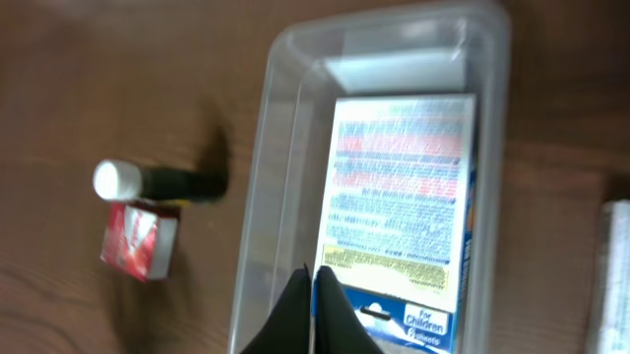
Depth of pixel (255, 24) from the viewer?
34 cm.
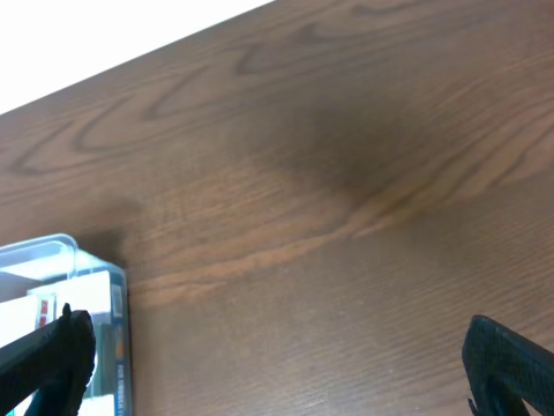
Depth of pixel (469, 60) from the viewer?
42 cm.
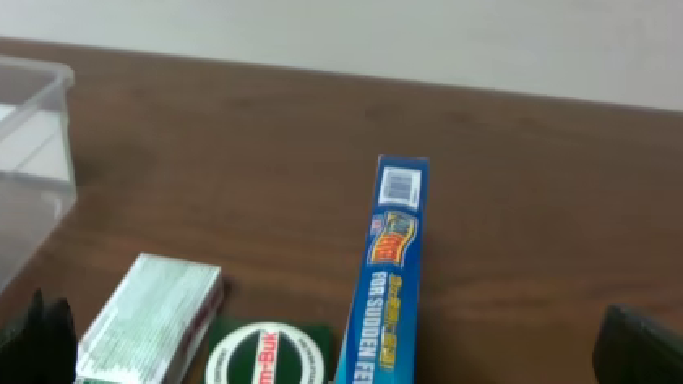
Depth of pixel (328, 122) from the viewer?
52 cm.
